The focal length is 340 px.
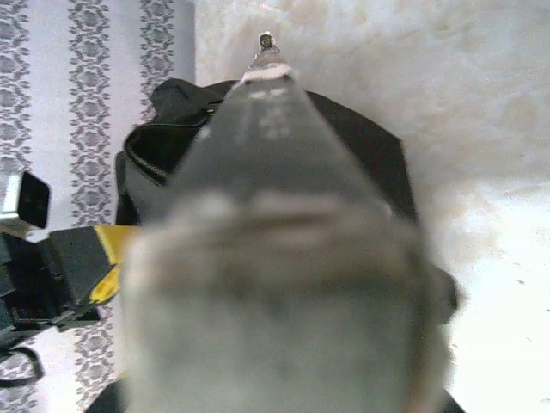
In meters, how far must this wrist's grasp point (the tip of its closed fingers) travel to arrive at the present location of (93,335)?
0.726

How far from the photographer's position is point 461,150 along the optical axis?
257 mm

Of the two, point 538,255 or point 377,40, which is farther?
point 377,40

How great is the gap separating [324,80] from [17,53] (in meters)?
0.586

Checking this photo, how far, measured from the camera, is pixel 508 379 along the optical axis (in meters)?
0.232

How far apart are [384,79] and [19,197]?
330 mm

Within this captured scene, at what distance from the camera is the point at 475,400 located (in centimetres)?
25.1

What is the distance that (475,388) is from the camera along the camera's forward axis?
0.251m

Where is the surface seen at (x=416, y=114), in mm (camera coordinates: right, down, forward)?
(121, -82, 288)

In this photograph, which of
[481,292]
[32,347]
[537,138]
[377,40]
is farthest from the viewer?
[32,347]

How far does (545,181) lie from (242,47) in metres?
0.473

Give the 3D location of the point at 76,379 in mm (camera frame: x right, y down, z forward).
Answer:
(-396, 336, 665)

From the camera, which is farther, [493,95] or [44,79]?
[44,79]

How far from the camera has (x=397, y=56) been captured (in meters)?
0.303

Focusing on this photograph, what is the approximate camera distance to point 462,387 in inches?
10.18

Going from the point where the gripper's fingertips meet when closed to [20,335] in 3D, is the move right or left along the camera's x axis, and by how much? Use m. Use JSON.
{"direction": "left", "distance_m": 0.179}

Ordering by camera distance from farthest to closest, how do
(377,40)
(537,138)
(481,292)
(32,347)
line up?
1. (32,347)
2. (377,40)
3. (481,292)
4. (537,138)

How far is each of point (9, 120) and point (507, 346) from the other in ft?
2.578

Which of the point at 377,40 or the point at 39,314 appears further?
the point at 377,40

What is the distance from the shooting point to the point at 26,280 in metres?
0.234

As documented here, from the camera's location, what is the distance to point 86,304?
0.254m

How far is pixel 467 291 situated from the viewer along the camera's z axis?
25.5 centimetres

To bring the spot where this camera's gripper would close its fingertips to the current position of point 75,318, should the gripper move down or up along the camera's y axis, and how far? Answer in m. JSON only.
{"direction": "down", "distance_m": 0.049}

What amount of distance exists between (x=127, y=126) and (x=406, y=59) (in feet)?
1.971

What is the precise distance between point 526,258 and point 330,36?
0.958 feet

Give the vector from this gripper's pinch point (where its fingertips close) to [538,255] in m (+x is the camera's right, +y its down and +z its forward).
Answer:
(0.170, -0.006, 0.123)

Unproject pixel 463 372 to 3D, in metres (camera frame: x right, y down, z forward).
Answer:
(0.145, 0.125, 0.258)
